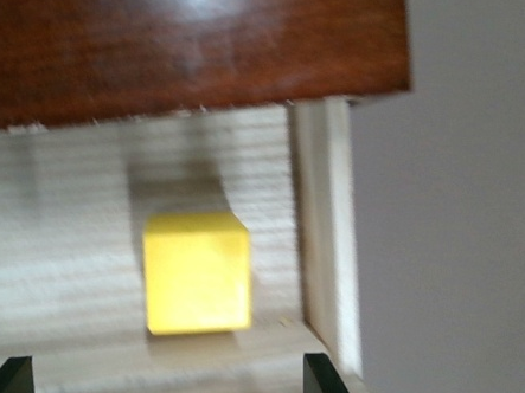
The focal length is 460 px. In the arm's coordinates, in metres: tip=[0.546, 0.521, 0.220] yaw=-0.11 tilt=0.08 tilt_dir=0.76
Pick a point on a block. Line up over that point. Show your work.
Block: pixel (198, 276)
Where the gripper would land: (170, 318)
Gap right in the image ≈ 0.014 m
Gap up in the image ≈ 0.020 m
Image right, in the arm's axes = (cos(yaw), sin(yaw)) = (cos(-0.11), sin(-0.11)) = (0.994, -0.110)
Image up, in the arm's axes = (-sin(yaw), cos(yaw)) = (0.110, 0.994)
Move = gap right × image right + gap up × image up = 0.014 × (0.994, -0.110) + 0.020 × (0.110, 0.994) = (0.016, 0.018) m
Goal = tip + move = (0.546, 0.521) + (0.016, 0.018) = (0.562, 0.539) m
Length of the move = √(0.016² + 0.018²) = 0.024 m
Lined up to begin with (within 0.02 m)? 0.024 ≥ 0.02, so no
